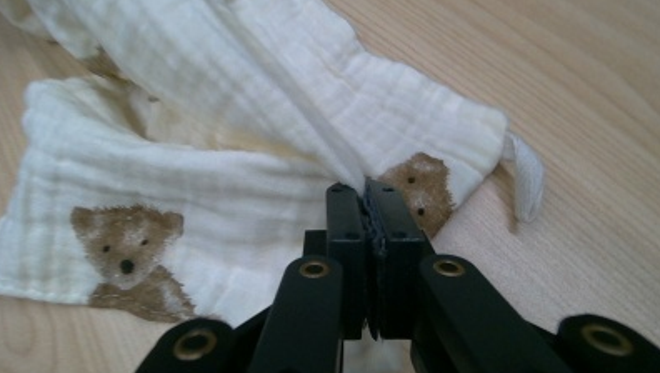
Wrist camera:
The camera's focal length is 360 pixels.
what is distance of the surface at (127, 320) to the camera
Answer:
11.5 cm.
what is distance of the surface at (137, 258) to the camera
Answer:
11.3 cm.
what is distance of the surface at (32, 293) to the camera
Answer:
11.8 cm.
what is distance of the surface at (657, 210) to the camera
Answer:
12.6 cm.
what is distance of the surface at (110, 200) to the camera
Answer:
12.3 cm.
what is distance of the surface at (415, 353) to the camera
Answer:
7.3 cm.
